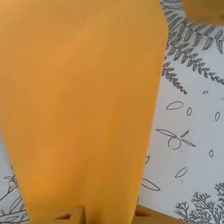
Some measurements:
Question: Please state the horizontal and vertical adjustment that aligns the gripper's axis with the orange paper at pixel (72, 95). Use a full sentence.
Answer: For a straight-on approach to the orange paper at pixel (72, 95), shift the end effector 1.5 centimeters left and 3.9 centimeters up.

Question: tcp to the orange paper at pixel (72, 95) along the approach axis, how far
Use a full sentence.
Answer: Ignoring sideways offset, the orange paper at pixel (72, 95) is ahead of the fingertips along the approach axis by 4.0 centimeters.

